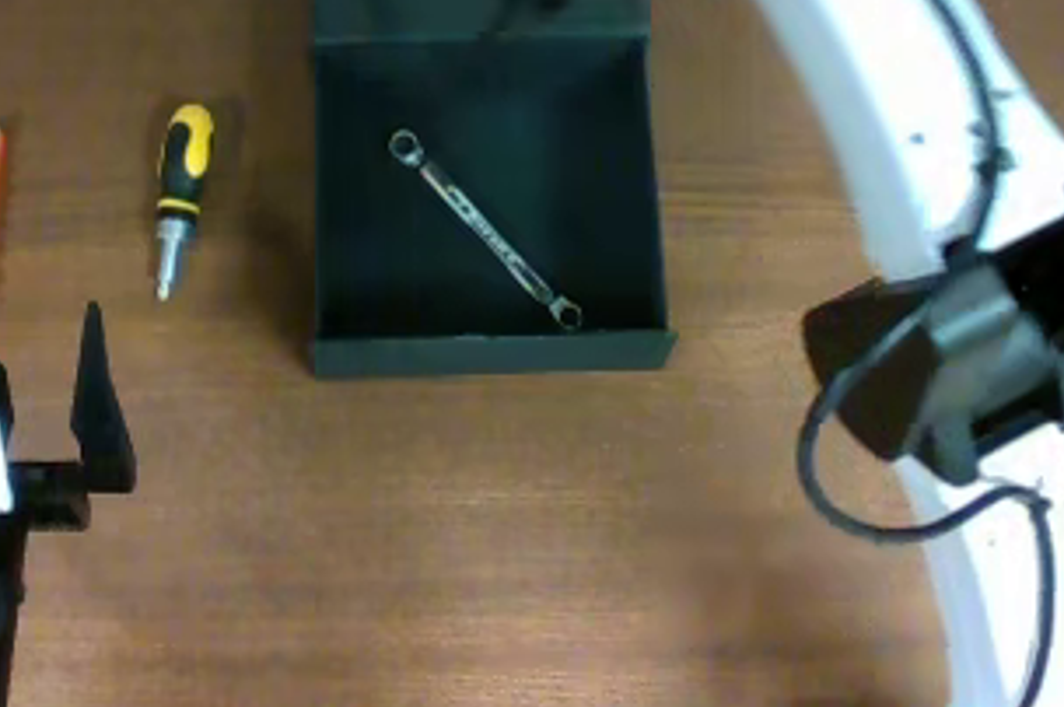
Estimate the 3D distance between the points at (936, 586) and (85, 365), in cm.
38.3
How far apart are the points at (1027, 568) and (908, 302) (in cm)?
17.0
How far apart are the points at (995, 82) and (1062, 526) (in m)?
0.198
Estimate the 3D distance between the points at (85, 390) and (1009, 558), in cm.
39.6
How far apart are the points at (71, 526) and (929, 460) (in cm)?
38.9
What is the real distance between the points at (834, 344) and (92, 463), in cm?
34.1
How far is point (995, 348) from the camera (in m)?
0.517
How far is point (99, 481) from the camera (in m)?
0.752
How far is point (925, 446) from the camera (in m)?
0.570
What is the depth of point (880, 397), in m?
0.567
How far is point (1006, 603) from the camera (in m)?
0.617
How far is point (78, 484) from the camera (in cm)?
74.1
